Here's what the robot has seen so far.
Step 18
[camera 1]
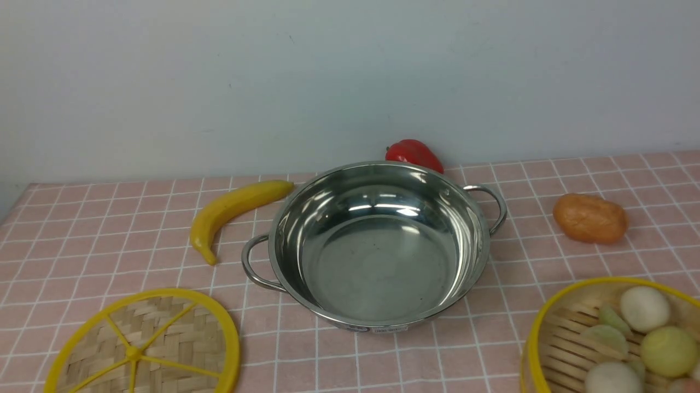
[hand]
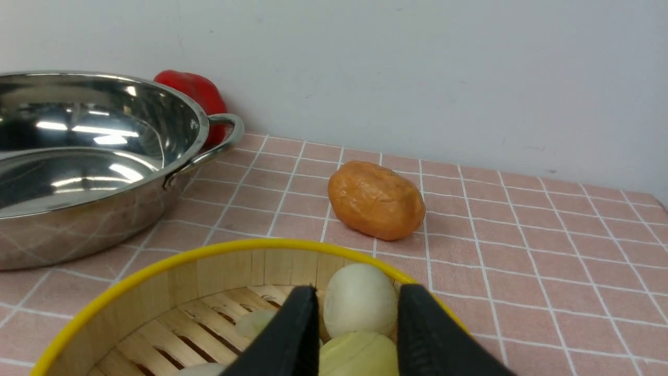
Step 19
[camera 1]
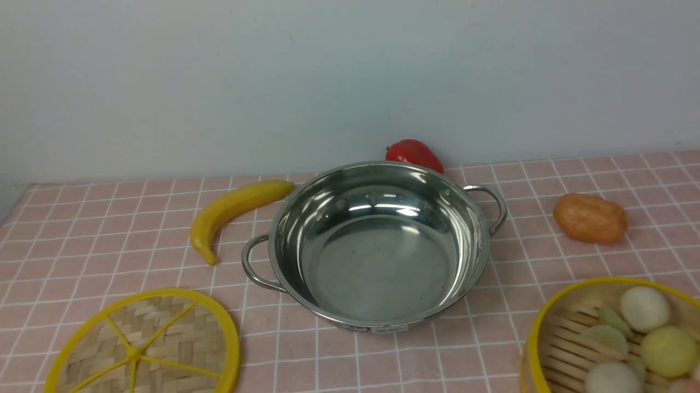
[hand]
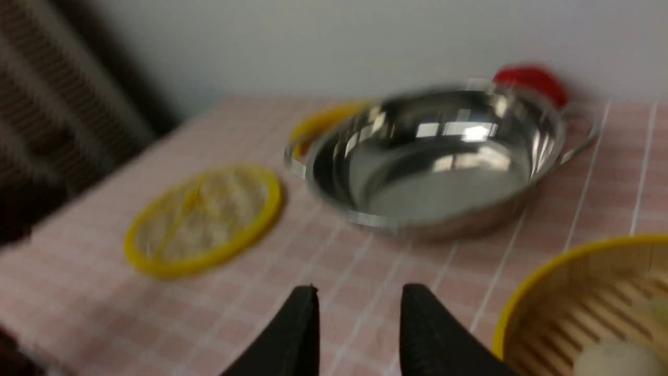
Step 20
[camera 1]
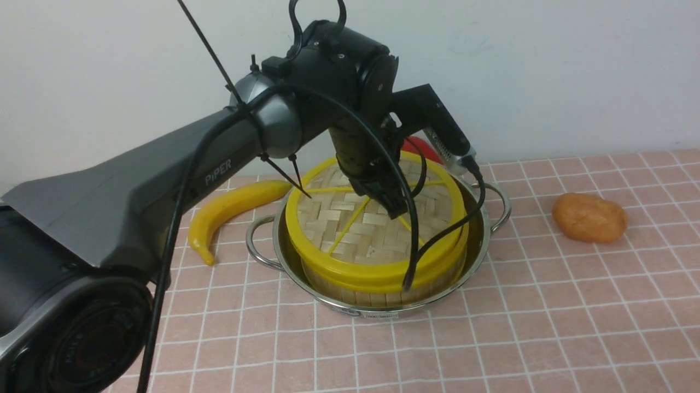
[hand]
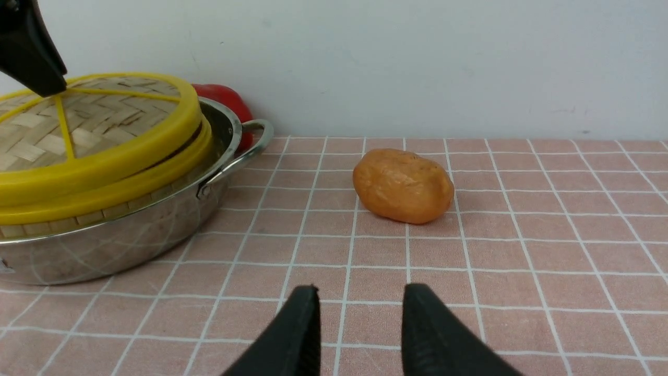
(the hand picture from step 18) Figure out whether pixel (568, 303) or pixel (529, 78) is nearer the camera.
Pixel (568, 303)
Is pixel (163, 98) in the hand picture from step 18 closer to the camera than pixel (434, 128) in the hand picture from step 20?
Yes
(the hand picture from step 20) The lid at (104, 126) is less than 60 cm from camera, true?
Yes
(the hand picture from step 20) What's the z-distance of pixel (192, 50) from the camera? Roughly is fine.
Roughly 47 cm
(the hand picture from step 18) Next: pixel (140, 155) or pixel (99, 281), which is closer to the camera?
Pixel (99, 281)
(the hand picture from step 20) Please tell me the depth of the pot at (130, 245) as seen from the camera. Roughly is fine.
Roughly 30 cm
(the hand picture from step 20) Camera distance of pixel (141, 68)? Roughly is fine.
Roughly 48 cm
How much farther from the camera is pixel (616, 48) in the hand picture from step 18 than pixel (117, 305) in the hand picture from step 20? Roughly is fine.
11 cm
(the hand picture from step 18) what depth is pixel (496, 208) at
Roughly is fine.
Roughly 41 cm
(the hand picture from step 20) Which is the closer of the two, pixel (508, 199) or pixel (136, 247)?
Pixel (136, 247)
